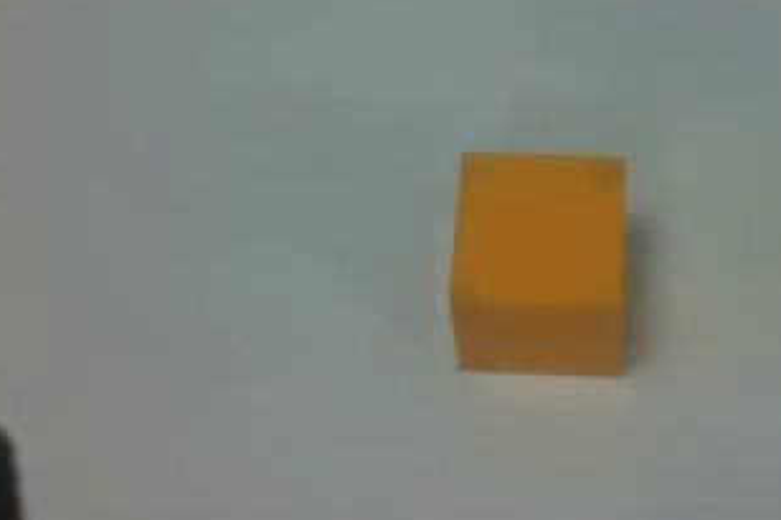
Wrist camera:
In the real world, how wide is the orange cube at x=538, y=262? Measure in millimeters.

40 millimeters

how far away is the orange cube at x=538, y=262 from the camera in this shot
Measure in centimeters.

35.7 centimeters

